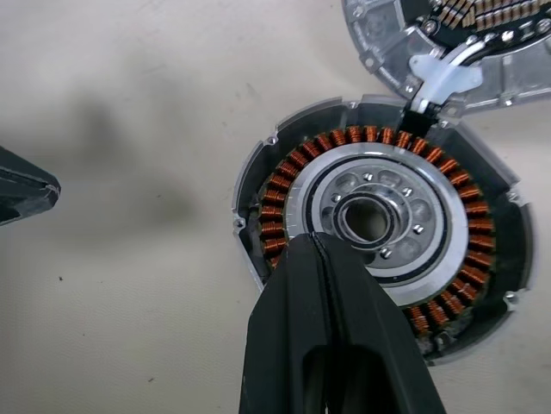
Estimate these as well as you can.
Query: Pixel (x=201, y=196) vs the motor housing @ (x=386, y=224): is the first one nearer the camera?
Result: no
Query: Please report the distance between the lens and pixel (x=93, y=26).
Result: 19.9cm
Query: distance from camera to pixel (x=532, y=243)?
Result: 10.2cm
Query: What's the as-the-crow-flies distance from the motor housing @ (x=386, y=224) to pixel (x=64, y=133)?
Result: 15.3cm
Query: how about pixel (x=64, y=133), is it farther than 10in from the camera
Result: no
